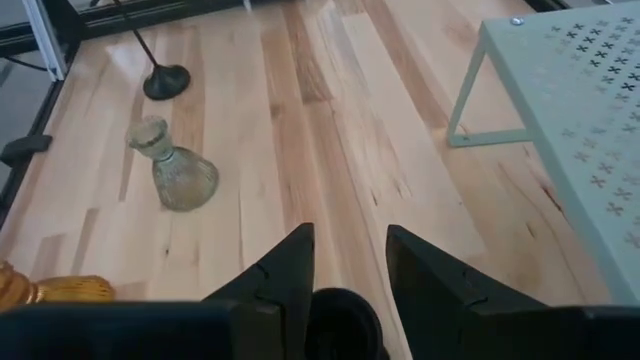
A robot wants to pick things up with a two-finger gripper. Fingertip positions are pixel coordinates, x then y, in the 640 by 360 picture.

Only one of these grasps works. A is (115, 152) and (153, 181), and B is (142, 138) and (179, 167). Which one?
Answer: B

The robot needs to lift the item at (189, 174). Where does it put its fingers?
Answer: [[135, 185], [196, 123]]

